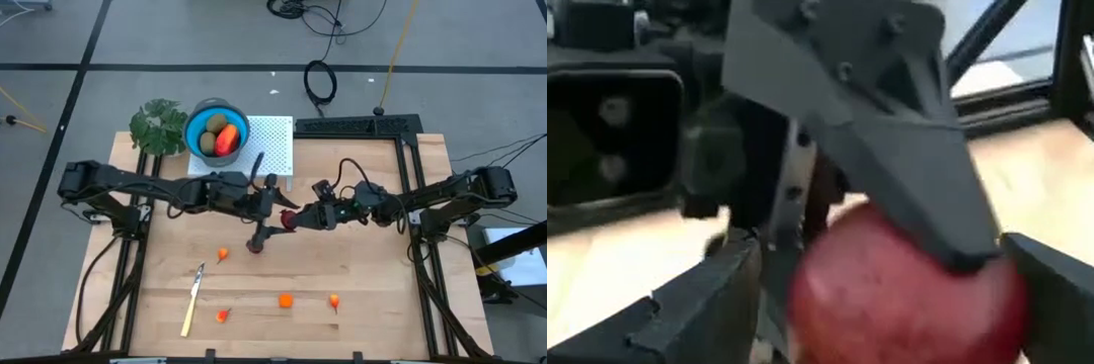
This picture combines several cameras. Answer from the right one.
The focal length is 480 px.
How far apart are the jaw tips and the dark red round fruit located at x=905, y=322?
Roughly 3.2 centimeters.
